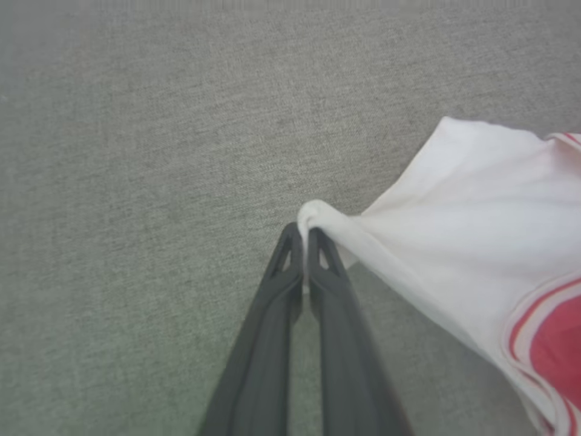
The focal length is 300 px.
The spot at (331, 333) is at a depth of 65 millimeters.
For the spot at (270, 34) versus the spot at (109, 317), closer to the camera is the spot at (109, 317).
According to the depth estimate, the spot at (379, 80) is 150 millimeters from the camera.
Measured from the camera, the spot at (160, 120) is 157 millimeters away.
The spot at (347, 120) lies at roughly 145 millimeters from the camera.
